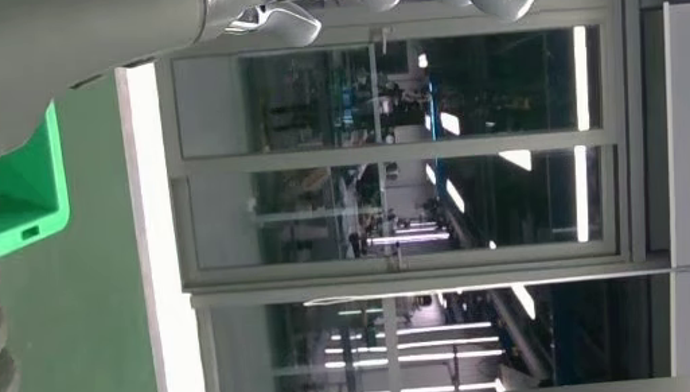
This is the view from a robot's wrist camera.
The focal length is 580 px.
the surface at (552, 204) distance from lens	263.4 centimetres
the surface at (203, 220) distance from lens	277.9 centimetres
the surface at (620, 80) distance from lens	242.0 centimetres
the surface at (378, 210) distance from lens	272.3 centimetres
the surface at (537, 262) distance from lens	261.4 centimetres
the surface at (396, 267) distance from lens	270.7 centimetres
